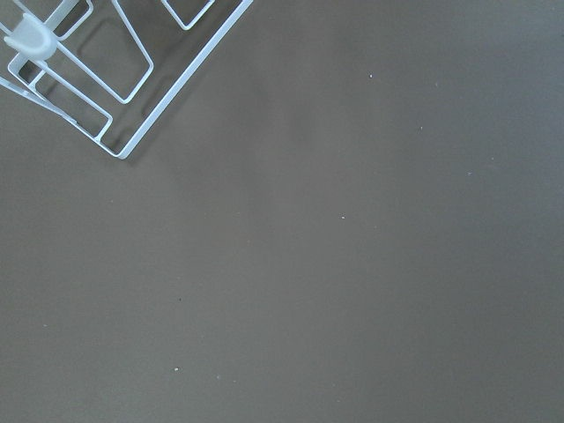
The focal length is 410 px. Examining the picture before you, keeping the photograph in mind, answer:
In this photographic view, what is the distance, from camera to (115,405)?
0.367 metres

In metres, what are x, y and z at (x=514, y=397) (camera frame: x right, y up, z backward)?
(0.208, -0.164, -0.366)

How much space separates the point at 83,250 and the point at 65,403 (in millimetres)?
138

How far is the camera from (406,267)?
1.214 ft

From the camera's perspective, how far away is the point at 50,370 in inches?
14.52

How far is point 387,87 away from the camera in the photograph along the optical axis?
375 millimetres

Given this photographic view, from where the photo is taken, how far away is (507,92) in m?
0.375

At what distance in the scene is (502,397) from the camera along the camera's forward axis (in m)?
0.366

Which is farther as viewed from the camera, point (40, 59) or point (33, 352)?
point (33, 352)

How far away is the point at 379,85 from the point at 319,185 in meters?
0.107

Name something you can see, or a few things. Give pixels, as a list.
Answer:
- wire rack [107, 78]

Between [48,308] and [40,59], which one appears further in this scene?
[48,308]

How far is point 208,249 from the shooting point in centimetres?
37.1

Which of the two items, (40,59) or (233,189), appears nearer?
(40,59)

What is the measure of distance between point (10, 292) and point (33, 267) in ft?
0.103

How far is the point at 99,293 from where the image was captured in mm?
371

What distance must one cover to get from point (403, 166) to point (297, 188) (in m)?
0.098

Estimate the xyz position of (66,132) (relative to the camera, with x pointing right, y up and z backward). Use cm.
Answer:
(-19.8, 7.5, -37.5)
